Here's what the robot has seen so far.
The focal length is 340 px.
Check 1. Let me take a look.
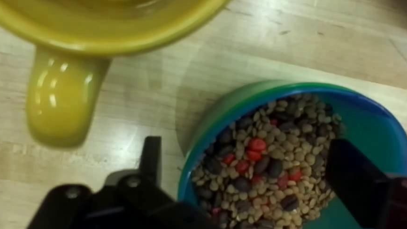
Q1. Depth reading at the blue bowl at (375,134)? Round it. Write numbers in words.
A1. Eighteen centimetres

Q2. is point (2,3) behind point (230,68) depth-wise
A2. No

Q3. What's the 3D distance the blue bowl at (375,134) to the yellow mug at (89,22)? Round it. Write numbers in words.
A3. Fifteen centimetres

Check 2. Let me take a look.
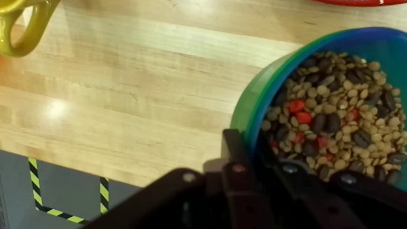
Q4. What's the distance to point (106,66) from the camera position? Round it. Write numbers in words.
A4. Thirty-five centimetres

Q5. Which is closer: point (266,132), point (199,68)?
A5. Point (266,132)

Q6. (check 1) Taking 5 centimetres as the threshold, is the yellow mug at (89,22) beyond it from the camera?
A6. Yes

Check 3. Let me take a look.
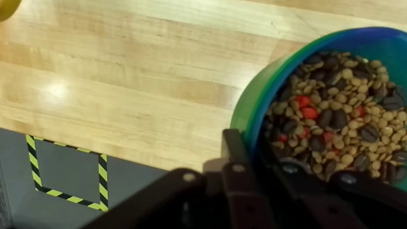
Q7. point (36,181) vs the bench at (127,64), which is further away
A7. Point (36,181)

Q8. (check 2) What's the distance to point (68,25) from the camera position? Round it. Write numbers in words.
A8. Thirty-four centimetres

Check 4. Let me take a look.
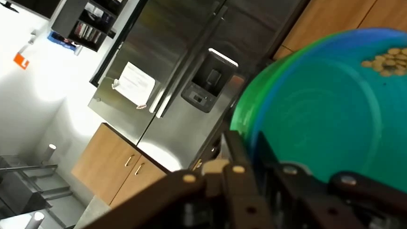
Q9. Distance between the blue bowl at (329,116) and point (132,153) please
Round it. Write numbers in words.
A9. Two hundred fifty-six centimetres

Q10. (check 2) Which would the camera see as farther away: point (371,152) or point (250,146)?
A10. Point (371,152)

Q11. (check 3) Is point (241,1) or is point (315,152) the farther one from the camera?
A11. Point (241,1)

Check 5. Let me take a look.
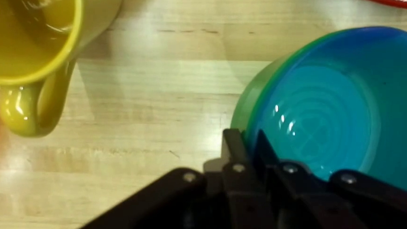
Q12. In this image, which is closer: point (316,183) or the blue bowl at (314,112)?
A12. Point (316,183)

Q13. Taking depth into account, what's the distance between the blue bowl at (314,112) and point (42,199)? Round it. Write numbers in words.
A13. Twenty-six centimetres

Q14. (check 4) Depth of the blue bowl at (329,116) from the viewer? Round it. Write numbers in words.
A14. Twenty-two centimetres

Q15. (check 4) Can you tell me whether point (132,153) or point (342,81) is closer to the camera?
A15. Point (342,81)

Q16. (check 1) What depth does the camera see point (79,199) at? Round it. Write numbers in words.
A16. Ten centimetres

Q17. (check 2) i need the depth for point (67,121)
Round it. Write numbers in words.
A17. Thirty-nine centimetres

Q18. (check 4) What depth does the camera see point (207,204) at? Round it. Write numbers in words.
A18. Twelve centimetres

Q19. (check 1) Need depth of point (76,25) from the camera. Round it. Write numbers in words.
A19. Nine centimetres

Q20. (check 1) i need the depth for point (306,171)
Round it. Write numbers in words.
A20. Twenty centimetres

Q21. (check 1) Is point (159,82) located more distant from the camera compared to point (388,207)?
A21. Yes

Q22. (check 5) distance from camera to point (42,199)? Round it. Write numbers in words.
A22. Thirty-one centimetres

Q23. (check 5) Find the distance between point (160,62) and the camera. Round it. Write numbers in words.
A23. Twenty-six centimetres

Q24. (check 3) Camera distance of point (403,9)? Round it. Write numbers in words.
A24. Twenty-seven centimetres

